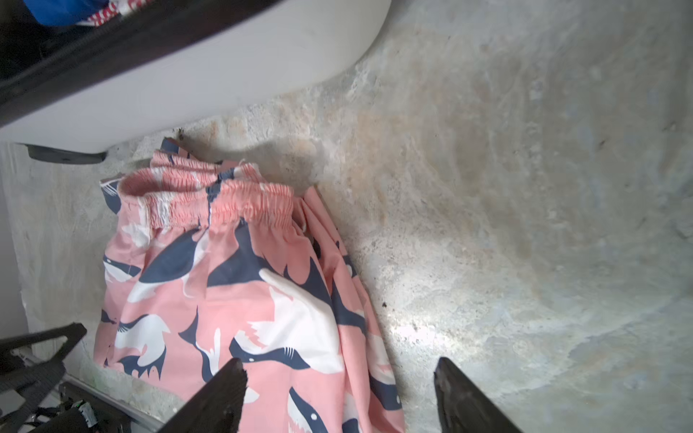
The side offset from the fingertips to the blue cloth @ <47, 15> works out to 25 cm left.
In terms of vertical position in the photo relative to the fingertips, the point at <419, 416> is further down.
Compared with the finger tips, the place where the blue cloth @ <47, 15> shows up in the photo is higher.
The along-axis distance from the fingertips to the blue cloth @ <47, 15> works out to 21 cm.
